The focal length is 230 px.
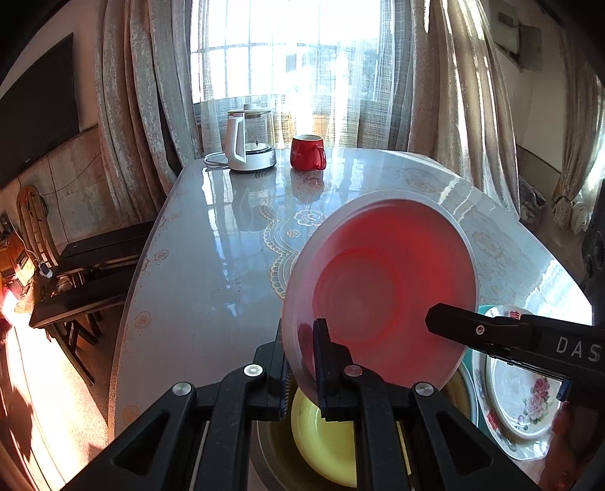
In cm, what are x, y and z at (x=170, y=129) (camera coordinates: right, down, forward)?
(-50.8, -52.2, 69.2)

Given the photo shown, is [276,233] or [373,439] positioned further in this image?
[276,233]

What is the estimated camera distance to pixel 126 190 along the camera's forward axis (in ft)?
2.784

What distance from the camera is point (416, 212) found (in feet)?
0.371

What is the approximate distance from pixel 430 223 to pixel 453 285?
0.142 ft

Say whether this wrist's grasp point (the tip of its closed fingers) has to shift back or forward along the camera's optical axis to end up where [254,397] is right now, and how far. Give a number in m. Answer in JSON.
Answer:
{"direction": "back", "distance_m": 0.062}

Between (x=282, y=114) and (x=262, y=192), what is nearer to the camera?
(x=262, y=192)

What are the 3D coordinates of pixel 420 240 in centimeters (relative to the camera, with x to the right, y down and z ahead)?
(7.2, -1.4, 12.6)

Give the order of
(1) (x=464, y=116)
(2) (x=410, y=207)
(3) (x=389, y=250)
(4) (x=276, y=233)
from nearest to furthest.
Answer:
(2) (x=410, y=207) → (3) (x=389, y=250) → (4) (x=276, y=233) → (1) (x=464, y=116)

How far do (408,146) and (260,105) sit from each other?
74.9cm

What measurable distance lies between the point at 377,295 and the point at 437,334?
0.160ft

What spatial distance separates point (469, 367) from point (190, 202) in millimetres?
531

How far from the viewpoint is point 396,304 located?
0.148 meters

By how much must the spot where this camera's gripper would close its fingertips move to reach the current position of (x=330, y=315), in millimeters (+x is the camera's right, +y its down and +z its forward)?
(19, -2, 14)

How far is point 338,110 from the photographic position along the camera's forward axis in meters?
0.892

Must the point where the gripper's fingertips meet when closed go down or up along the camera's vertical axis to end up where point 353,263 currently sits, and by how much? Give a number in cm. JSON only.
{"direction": "up", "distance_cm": 3.5}

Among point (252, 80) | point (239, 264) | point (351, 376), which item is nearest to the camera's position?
point (351, 376)

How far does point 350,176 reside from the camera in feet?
1.829

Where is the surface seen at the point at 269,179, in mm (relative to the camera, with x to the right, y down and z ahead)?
(-74, -196, 520)

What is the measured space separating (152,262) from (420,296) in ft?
1.144

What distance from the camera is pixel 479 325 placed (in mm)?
92

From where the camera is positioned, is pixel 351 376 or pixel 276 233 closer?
pixel 351 376

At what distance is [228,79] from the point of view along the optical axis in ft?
3.037

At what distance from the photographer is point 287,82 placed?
84.8 centimetres

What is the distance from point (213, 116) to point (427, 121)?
3.218 feet

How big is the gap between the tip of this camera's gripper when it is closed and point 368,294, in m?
0.051

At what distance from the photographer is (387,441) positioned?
4.4cm
